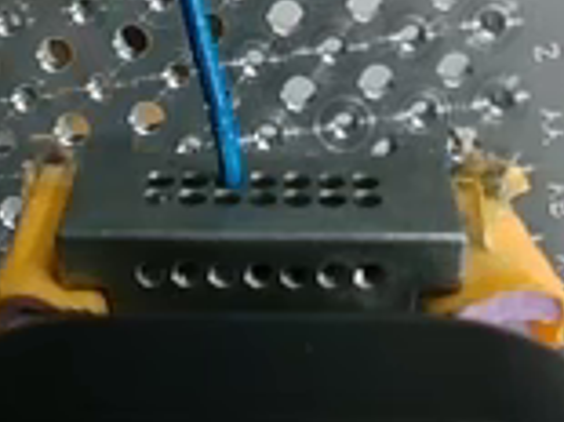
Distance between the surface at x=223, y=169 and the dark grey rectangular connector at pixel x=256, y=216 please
1.0 centimeters
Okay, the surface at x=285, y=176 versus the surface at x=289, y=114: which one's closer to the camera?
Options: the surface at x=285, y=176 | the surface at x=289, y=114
the surface at x=285, y=176
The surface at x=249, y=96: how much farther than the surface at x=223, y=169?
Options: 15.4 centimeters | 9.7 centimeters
15.4 centimeters
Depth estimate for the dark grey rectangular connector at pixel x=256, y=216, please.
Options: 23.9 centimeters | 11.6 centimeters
11.6 centimeters
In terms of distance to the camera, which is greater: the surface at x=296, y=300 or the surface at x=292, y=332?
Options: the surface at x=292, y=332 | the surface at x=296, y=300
the surface at x=296, y=300
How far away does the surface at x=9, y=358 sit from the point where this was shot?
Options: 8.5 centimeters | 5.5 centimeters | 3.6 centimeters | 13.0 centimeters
8.5 centimeters
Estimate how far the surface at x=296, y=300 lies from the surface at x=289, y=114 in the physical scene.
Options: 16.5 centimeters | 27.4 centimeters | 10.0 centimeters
16.5 centimeters
